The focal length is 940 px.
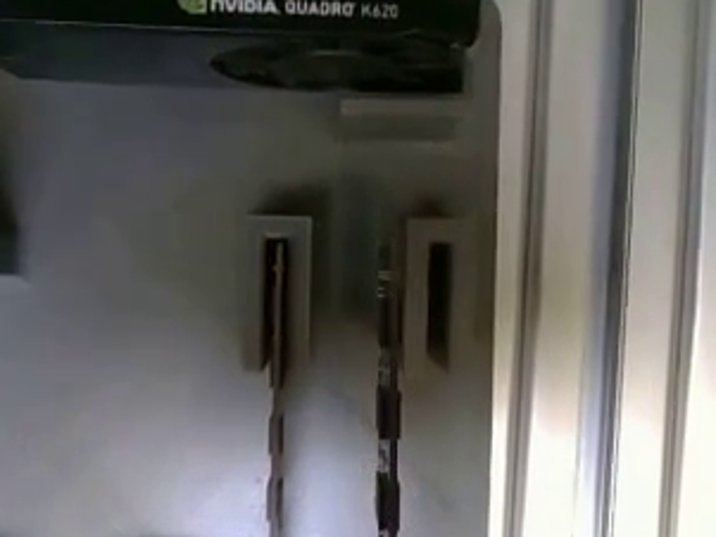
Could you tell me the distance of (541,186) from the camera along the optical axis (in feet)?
0.769

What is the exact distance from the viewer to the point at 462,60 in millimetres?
177

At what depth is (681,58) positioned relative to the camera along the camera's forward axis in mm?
235

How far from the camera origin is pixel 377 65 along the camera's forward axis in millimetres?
186

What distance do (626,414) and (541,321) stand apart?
0.105 feet

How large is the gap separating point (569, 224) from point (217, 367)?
0.093 metres

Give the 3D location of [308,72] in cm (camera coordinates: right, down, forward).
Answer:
(-1.1, -4.1, 19.8)

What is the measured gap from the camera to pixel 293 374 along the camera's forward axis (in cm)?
22.7

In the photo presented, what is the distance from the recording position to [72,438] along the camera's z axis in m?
0.227

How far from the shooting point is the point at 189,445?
22.8 centimetres

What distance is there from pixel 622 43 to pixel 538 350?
78mm

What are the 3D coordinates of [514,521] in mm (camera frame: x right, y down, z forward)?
(39, 64, 236)

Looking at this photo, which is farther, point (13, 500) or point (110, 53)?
point (13, 500)

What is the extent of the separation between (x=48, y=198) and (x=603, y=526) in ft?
0.524

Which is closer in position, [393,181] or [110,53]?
[110,53]

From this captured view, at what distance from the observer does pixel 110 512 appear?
0.228 m

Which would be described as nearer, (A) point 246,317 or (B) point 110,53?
(B) point 110,53

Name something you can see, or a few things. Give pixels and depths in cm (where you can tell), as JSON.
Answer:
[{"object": "ram", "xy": [386, 428]}, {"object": "small grey bracket", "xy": [434, 291], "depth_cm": 22.8}, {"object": "thin brown strip", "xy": [277, 443], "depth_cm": 22.7}]
